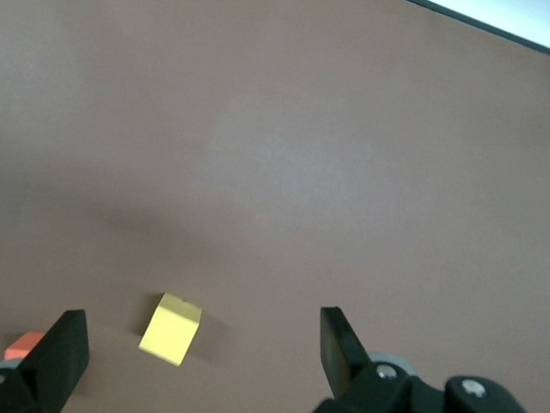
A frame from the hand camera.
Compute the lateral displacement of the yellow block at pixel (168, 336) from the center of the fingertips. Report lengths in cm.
6.7 cm to the left
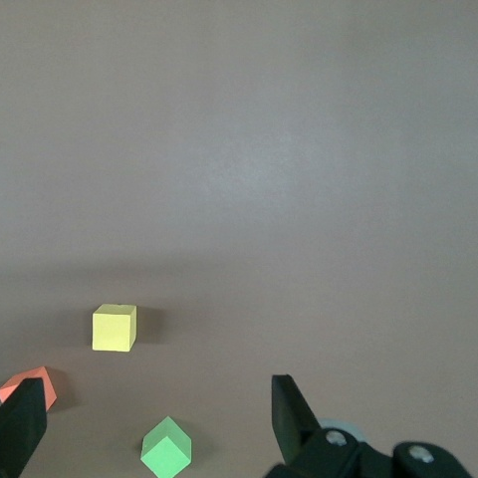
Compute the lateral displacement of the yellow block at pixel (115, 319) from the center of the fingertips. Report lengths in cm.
9.3 cm to the left
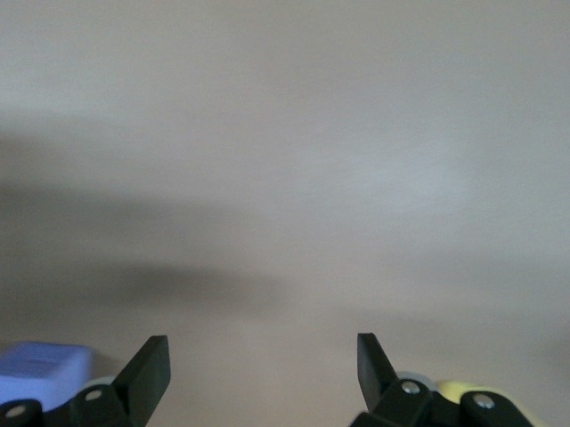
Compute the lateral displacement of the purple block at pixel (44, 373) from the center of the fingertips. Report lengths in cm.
18.1 cm to the left
